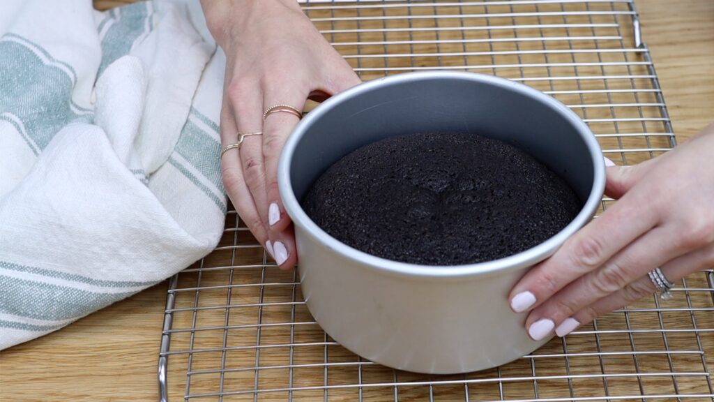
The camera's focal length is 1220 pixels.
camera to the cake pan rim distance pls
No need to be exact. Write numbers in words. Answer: Fifty-two centimetres
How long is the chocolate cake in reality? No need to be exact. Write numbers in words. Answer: Thirteen centimetres
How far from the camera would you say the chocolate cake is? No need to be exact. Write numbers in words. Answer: Fifty-eight centimetres
